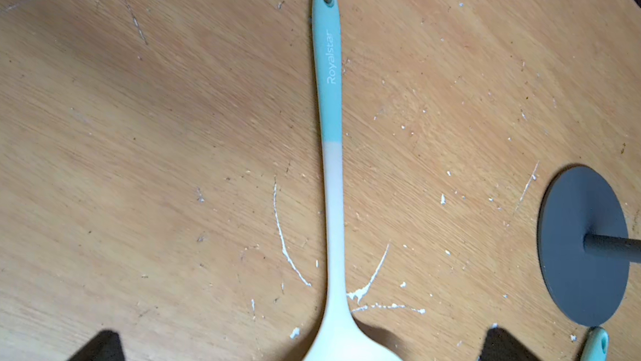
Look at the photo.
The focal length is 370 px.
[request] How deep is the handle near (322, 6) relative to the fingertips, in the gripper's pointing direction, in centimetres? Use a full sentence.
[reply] Projected onto the approach axis, the distance from the fingertips to the handle near (322, 6) comes to 20.2 cm.
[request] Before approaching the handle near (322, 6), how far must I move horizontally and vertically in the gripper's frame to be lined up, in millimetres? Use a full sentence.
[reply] Aligning the claw with the handle near (322, 6) in the gripper's frame takes 20 mm right and 49 mm up.
